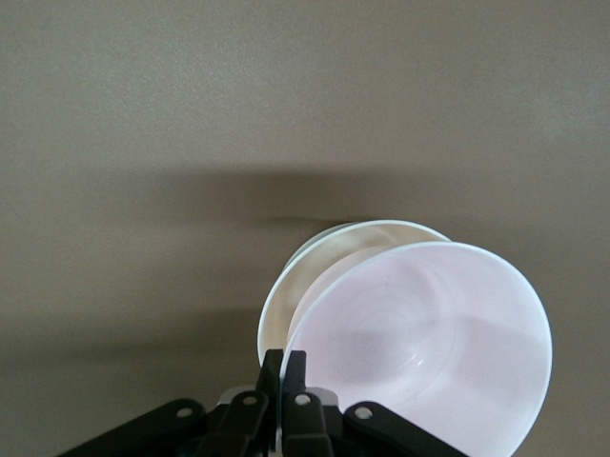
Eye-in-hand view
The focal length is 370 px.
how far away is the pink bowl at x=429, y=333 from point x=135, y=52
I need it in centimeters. Just about 20.8 cm.
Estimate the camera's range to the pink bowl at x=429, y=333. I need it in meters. Close to 0.202 m.
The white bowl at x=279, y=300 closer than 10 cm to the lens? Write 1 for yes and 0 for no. 0
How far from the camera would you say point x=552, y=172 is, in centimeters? Point x=552, y=172 sits about 23.3 cm away.
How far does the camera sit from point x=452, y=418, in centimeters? Looks like 18.3 cm.
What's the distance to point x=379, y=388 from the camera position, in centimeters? Roughly 20.4 cm.
